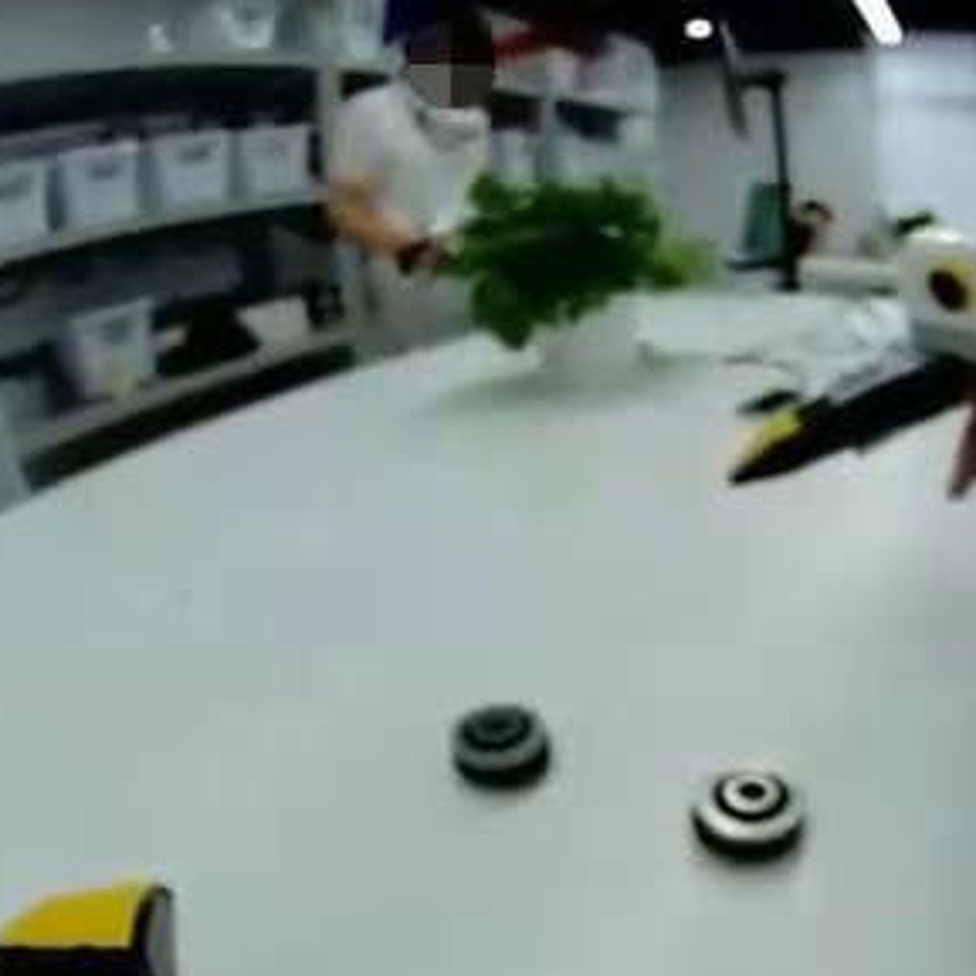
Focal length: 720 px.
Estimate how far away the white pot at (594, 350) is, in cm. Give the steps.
Physical span ≈ 13.4 cm
Edges: (544, 372), (634, 333)
Apparent span = √((634 − 544)² + (372 − 333)²) = 98 px
Distance from the camera = focal length × physical span ÷ apparent span = 720 × 13.4 ÷ 98 = 98.4 cm
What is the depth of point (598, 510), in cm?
56.2
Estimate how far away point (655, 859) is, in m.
0.254
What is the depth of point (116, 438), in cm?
217.9
